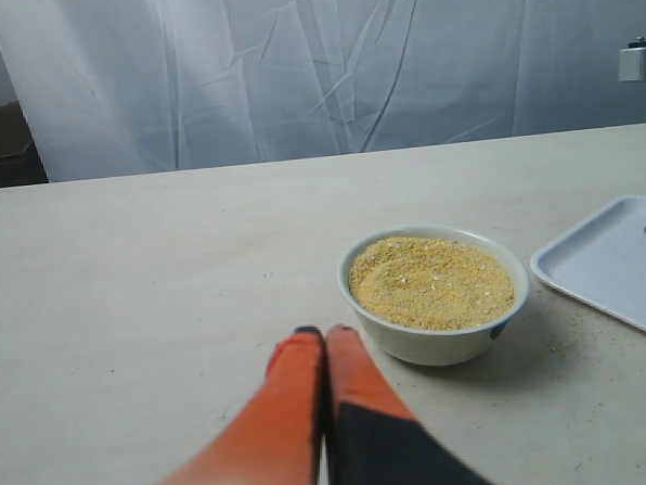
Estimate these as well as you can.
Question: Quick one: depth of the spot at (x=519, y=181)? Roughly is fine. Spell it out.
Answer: Sixty-one centimetres.

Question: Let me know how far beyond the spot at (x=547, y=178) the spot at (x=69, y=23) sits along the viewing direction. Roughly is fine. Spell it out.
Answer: Eleven centimetres.

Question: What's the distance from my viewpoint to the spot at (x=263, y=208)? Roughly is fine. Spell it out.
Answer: Sixty centimetres.

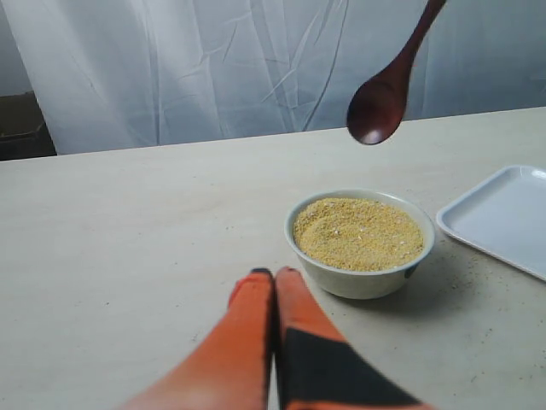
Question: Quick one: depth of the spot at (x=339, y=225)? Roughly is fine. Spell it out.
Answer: Forty-one centimetres.

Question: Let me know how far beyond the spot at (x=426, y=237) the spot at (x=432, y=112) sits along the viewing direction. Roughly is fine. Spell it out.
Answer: Forty-four centimetres.

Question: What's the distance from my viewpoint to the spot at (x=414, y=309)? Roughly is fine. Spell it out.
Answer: Thirty-six centimetres.

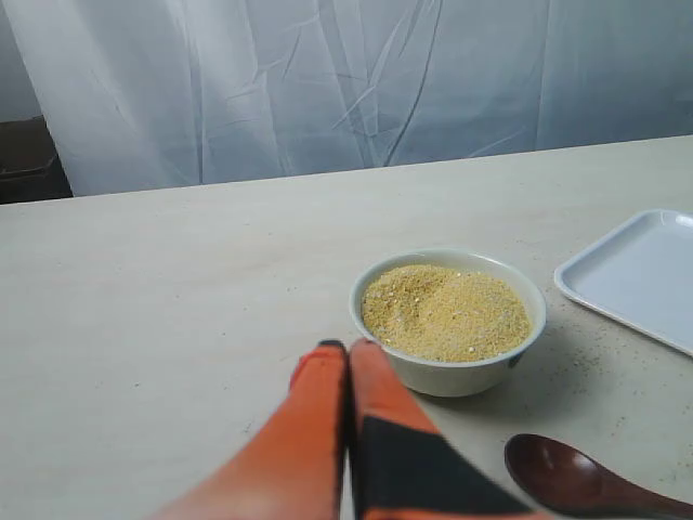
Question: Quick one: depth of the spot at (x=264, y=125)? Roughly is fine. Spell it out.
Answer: Seventy-nine centimetres.

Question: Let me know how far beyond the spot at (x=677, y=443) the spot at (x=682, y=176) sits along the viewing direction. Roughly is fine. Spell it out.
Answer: Thirty centimetres.

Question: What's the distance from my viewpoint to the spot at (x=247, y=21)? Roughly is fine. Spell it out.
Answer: Seventy-two centimetres.

